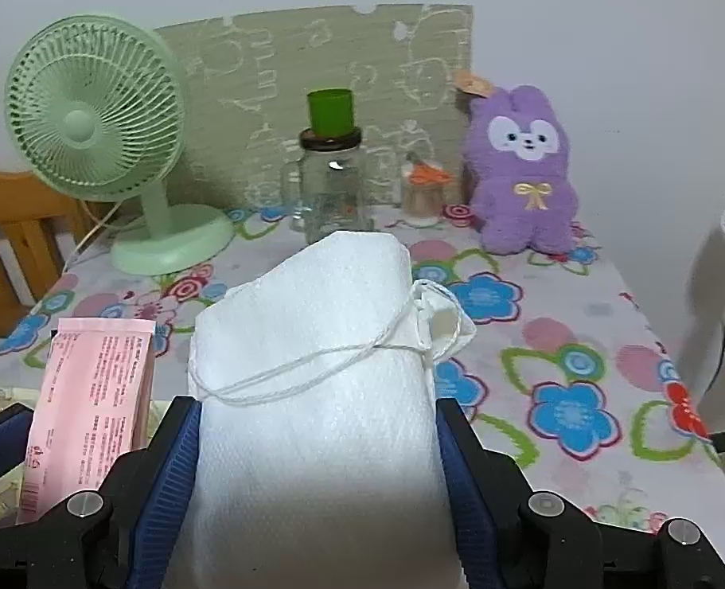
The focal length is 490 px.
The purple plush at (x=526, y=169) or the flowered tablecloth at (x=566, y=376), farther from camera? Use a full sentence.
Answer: Of the purple plush at (x=526, y=169) and the flowered tablecloth at (x=566, y=376), the more distant from the viewpoint is the purple plush.
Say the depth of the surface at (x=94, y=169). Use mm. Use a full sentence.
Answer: Looking through the camera, the surface at (x=94, y=169) is about 449 mm away.
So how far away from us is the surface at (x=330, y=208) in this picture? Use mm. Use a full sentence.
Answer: In this image, the depth of the surface at (x=330, y=208) is roughly 559 mm.
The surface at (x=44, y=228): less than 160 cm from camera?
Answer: yes
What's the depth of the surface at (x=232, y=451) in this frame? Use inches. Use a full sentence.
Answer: The camera is separated from the surface at (x=232, y=451) by 3.9 in.
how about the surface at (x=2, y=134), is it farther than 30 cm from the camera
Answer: yes
